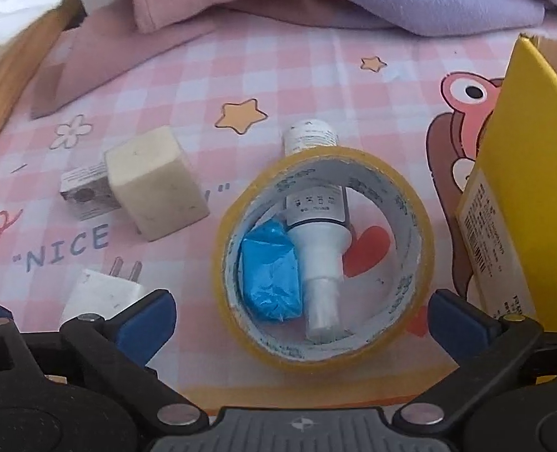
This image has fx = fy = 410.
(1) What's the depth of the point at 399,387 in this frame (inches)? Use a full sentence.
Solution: The estimated depth of the point at 399,387 from the camera is 7.0 in.
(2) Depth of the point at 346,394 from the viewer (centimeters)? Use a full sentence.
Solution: The camera sees the point at 346,394 at a depth of 17.9 cm.
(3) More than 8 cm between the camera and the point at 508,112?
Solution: Yes.
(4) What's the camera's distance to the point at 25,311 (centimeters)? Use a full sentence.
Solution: The point at 25,311 appears at a camera distance of 21.8 cm.
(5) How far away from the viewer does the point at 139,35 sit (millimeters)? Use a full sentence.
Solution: The camera is separated from the point at 139,35 by 313 mm.
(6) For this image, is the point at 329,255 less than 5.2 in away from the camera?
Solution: No.
